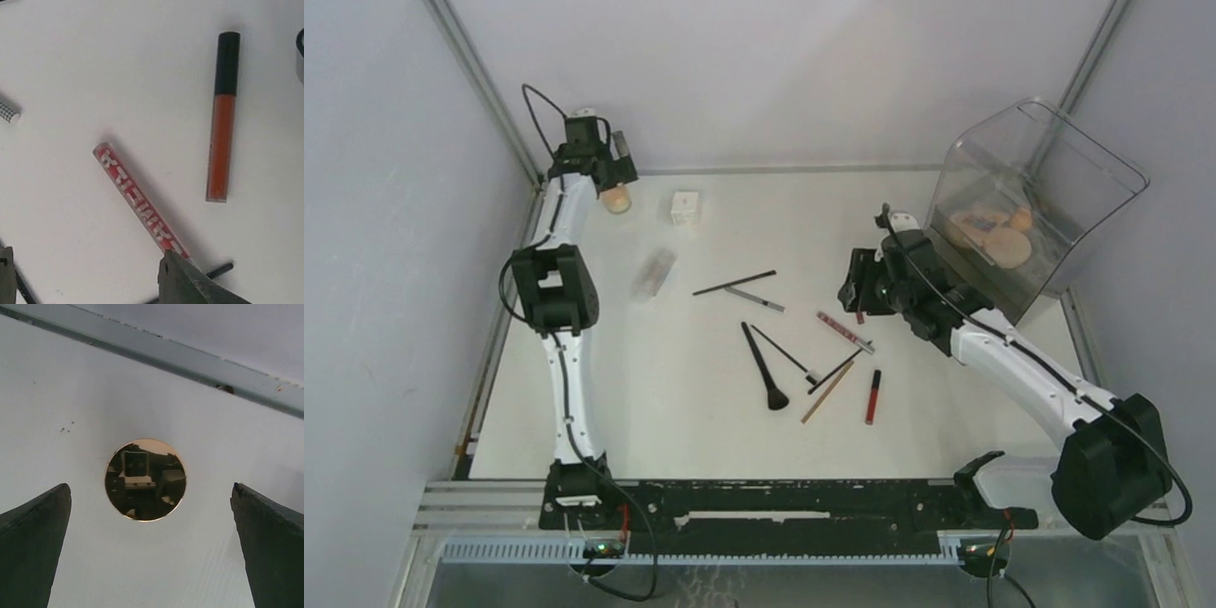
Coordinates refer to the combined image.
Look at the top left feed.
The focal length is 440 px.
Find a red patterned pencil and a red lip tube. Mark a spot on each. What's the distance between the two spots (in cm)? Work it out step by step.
Red patterned pencil: at (140, 200), depth ≈ 27.9 cm
Red lip tube: at (223, 115), depth ≈ 26.6 cm
Difference across the image ≈ 7.1 cm
Depth difference = 27.9 − 26.6 = 1.3 cm
Total distance = √(difference across the image² + depth difference²) = √(7.1² + 1.3²) = 7.2 cm
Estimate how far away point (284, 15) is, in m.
0.263
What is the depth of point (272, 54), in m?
0.266
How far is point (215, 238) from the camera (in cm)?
27.7
